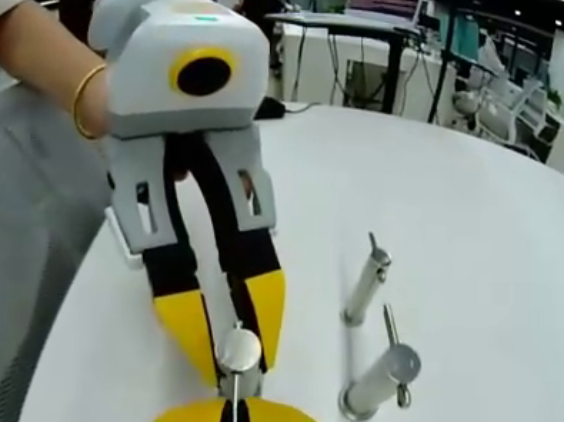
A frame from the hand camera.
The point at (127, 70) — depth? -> approx. 0.103 m
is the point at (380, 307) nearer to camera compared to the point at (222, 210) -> no
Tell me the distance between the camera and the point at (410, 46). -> approx. 2.036 m
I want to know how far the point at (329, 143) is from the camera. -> approx. 0.415 m
